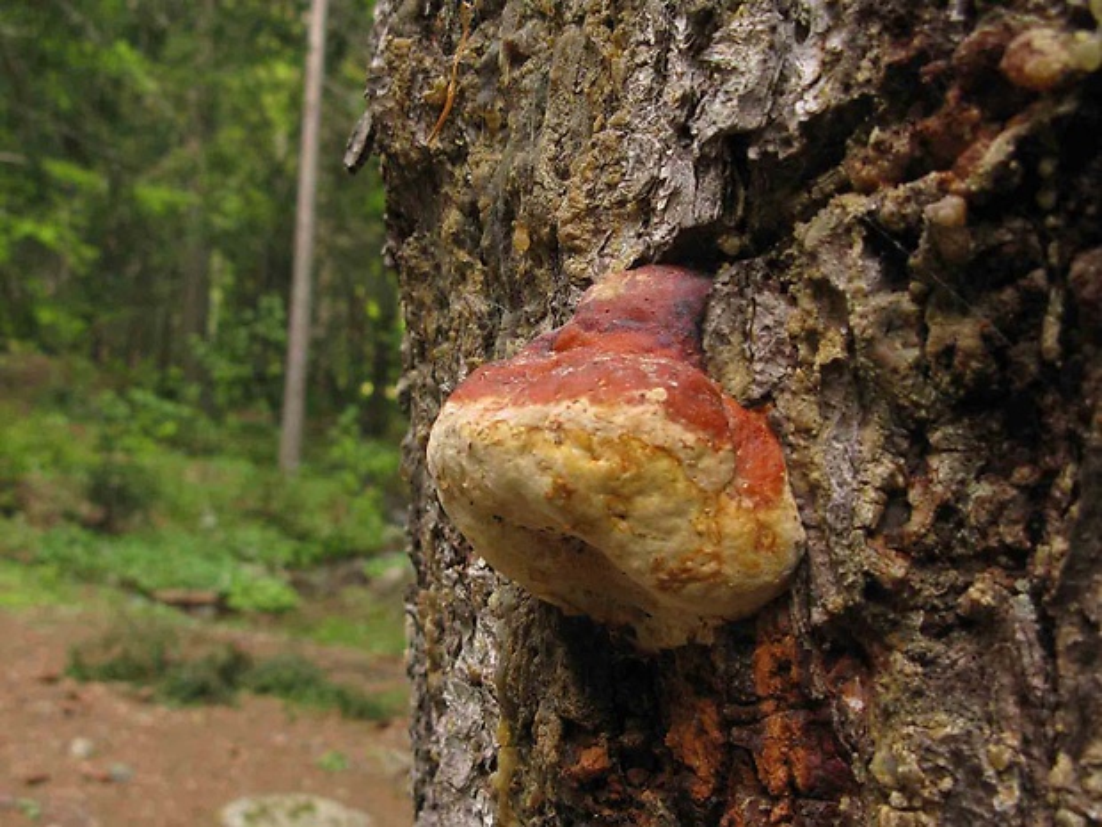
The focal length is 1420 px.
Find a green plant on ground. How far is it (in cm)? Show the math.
Position in the image: (215, 673)
Edge pixels: (73, 648), (400, 705)
Size in the image = √((400 − 73)² + (705 − 648)²) = 332 px
True size ≈ 80.0 cm
Depth = focal length × true size / size in the image = 1420 × 80.0 / 332 = 342.2 cm
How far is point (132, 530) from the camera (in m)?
4.795
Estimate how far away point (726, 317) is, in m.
1.533
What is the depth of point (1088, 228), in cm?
144.0
